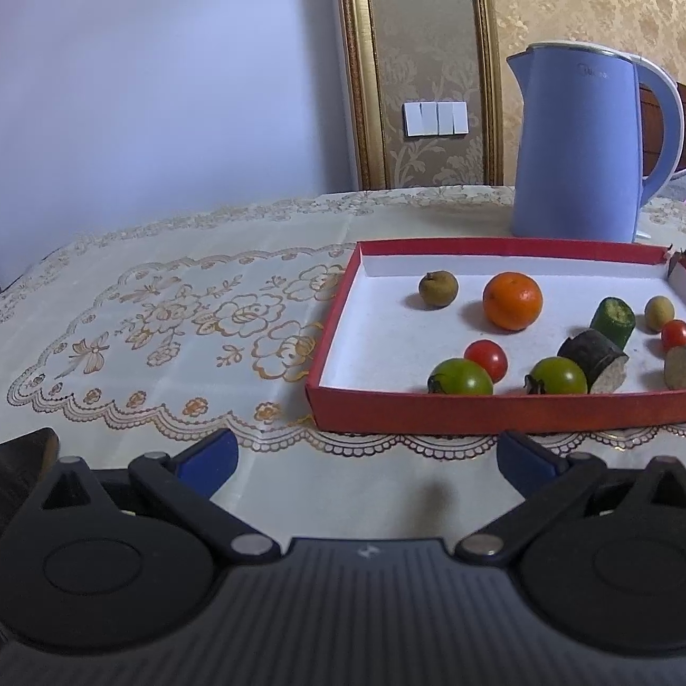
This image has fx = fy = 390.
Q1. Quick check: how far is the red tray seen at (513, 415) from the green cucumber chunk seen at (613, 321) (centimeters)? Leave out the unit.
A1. 11.3

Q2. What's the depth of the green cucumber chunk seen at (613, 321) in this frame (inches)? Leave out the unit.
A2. 8.9

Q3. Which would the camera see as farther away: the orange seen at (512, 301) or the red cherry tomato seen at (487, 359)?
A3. orange

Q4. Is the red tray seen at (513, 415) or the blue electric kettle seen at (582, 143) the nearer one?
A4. red tray

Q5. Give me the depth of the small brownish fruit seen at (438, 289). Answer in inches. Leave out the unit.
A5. 11.3

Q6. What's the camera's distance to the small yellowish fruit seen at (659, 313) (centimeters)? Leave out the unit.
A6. 23.9

